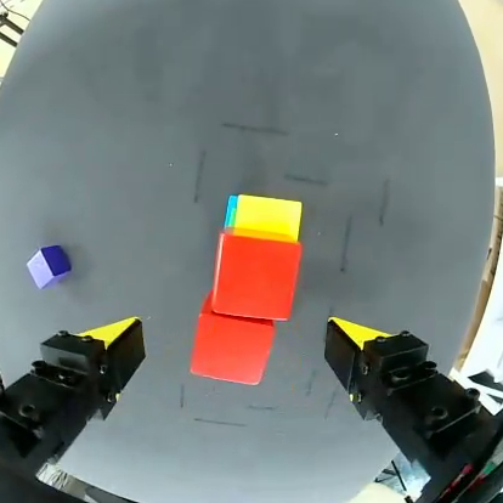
In the photo, is the red plastic-looking cube at (255, 271) further right or further left than the purple cube at (47, 265)?
=> right
To bring the purple cube at (47, 265) to the placed yellow cube at (258, 213), is the motion to the right or to the left in the image?
=> right
Answer farther or closer: relative to the camera, which way must the purple cube at (47, 265) move to reach the placed yellow cube at (258, 213)?
=> closer
The gripper's maximum opening is 0.013 m. Is the red plastic-looking cube at (255, 271) narrow enough to go between the fingers? Return a boolean.
=> False
is the purple cube at (47, 265) closer to the camera than the red plastic-looking cube at (255, 271) or farther? one word please
=> farther
